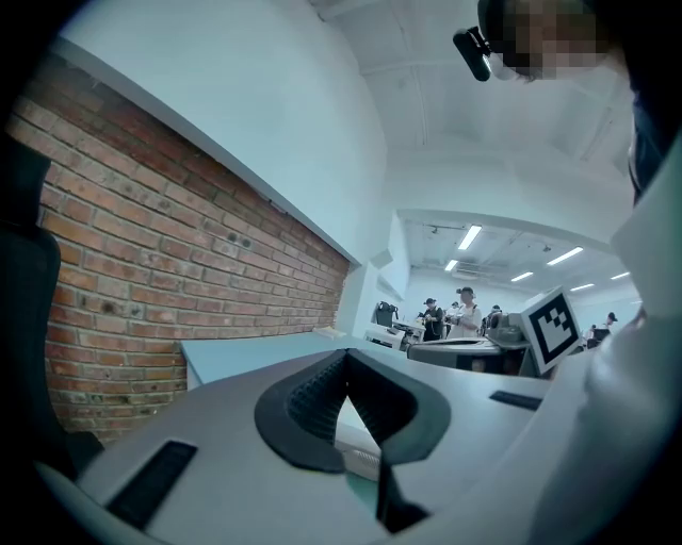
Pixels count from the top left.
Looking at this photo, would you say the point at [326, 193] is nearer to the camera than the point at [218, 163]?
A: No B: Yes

A

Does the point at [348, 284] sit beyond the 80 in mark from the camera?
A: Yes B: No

B

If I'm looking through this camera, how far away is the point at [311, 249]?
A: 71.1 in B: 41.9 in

B

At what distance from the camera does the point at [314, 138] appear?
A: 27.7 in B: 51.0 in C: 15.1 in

A

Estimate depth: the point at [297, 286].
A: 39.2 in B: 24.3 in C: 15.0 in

A

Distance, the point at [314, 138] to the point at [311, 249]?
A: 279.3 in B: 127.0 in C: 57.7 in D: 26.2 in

D

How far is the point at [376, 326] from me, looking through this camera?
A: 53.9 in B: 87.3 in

B

